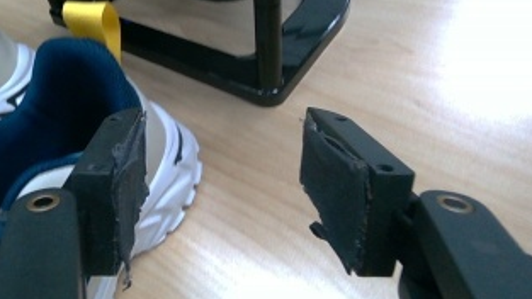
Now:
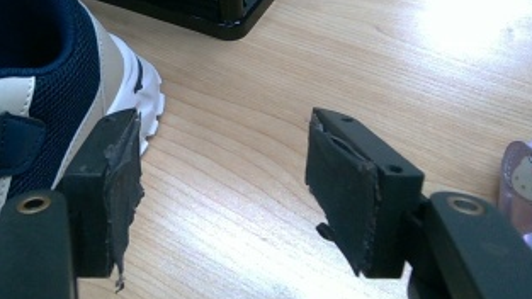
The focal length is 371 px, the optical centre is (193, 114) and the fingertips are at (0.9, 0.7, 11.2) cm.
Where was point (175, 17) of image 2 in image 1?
[214, 80]
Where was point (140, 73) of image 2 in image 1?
[180, 144]
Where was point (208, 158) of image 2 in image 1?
[243, 233]
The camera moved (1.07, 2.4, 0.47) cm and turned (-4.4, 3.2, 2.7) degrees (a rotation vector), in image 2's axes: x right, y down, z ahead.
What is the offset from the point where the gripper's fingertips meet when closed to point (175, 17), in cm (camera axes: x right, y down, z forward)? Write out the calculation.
Same point in image 1: (214, 80)
Lens distortion: small
Without the rotation = (214, 80) rotated by (4.4, -3.2, -2.7) degrees = (191, 51)
Disparity in y = 51 − 17 = 34 px
Pixels from centre = 51 − 114 = -63 px
Depth = (focal length × move down − pixels from centre × move ahead) / disparity = (371 × 2.4 − (-63) × 0.47) / 34 = (890.4 − (-29.61)) / 34 = 920.01 / 34 = 27.1 cm
Right of the camera = (x − centre x) × depth / focal length = (175 − 193) × 27.1 / 371 = -1.3 cm
Down from the camera = (y − centre y) × depth / focal length = (17 − 114) × 27.1 / 371 = -7.1 cm
Offset = (right, down, depth) − fingertips = (-1.3, -7.1, 27.1) − (0.9, 0.7, 11.2) = (-2.2, -7.8, 15.9) cm
Would closing now pinch that exact spot? no
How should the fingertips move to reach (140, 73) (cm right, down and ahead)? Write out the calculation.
Same point in image 1: (180, 144)
Lens distortion: small
Without the rotation = (180, 144) rotated by (4.4, -3.2, -2.7) degrees = (160, 117)
Disparity in y = 117 − 73 = 44 px
Pixels from centre = 117 − 114 = 3 px
Depth = (focal length × move down − pixels from centre × move ahead) / disparity = (371 × 2.4 − 3 × 0.47) / 44 = (890.4 − 1.41) / 44 = 888.99 / 44 = 20.2 cm
Right of the camera = (x − centre x) × depth / focal length = (140 − 193) × 20.2 / 371 = -2.9 cm
Down from the camera = (y − centre y) × depth / focal length = (73 − 114) × 20.2 / 371 = -2.2 cm
Offset = (right, down, depth) − fingertips = (-2.9, -2.2, 20.2) − (0.9, 0.7, 11.2) = (-3.8, -2.9, 9.0) cm
Would closing now pinch that exact spot? no
